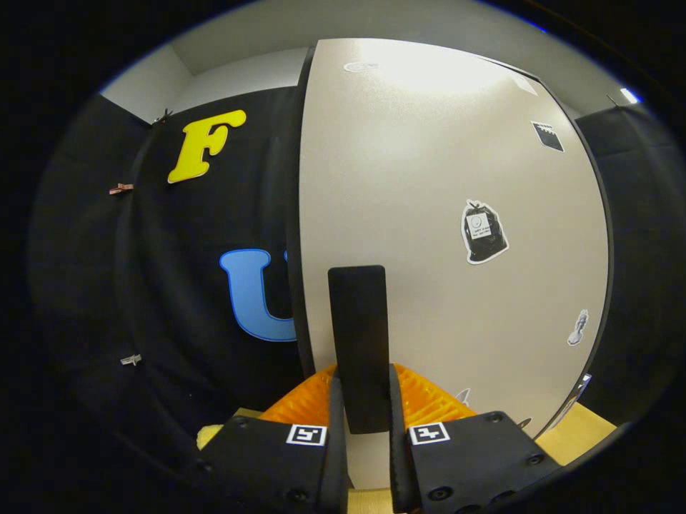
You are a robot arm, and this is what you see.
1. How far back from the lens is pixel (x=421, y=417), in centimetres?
around 7.5 centimetres
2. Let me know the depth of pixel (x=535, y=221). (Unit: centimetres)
around 14.6 centimetres
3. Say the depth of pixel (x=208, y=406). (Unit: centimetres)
around 53.3 centimetres
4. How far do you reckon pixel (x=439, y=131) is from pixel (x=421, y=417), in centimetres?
around 21.6 centimetres
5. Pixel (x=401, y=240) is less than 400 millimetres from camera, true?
yes
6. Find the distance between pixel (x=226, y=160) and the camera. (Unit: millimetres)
around 578 millimetres
